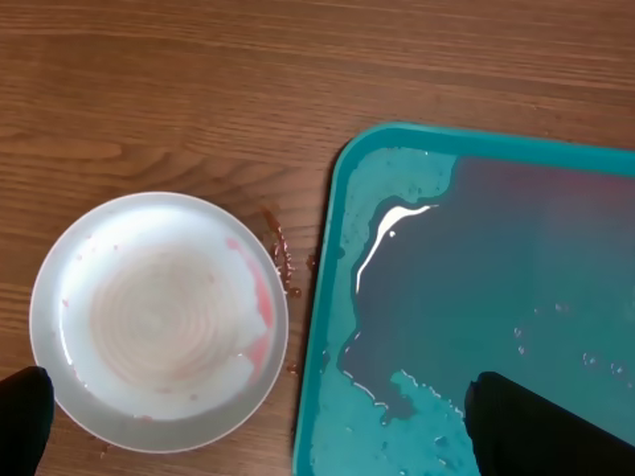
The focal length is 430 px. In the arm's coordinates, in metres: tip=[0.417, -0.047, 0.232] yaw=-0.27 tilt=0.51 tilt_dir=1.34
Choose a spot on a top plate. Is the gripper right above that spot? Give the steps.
Top plate: pixel (160, 317)
Where the gripper would land: (265, 301)
Gap right in the image ≈ -0.079 m
Gap up in the image ≈ -0.014 m
Image right, in the arm's axes = (cos(yaw), sin(yaw)) = (cos(-0.27), sin(-0.27)) = (0.964, -0.267)
Image up, in the arm's axes = (-sin(yaw), cos(yaw)) = (0.267, 0.964)
Move = gap right × image right + gap up × image up = -0.079 × (0.964, -0.267) + (-0.014) × (0.267, 0.964) = (-0.080, 0.008) m
Target = tip + move = (0.417, -0.047) + (-0.080, 0.008) = (0.337, -0.039) m
Distance to move = √((-0.080)² + 0.008²) = 0.080 m
Lined up (within 0.02 m)? 0.080 ≥ 0.02, so no
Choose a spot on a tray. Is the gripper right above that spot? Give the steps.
Tray: pixel (471, 198)
Where the gripper would land: (265, 301)
Gap right in the image ≈ 0.157 m
Gap up in the image ≈ 0.079 m
Image right, in the arm's axes = (cos(yaw), sin(yaw)) = (cos(-0.27), sin(-0.27)) = (0.964, -0.267)
Image up, in the arm's axes = (-sin(yaw), cos(yaw)) = (0.267, 0.964)
Move = gap right × image right + gap up × image up = 0.157 × (0.964, -0.267) + 0.079 × (0.267, 0.964) = (0.172, 0.034) m
Target = tip + move = (0.417, -0.047) + (0.172, 0.034) = (0.589, -0.013) m
Distance to move = √(0.172² + 0.034²) = 0.175 m
Lined up (within 0.02 m)? 0.175 ≥ 0.02, so no
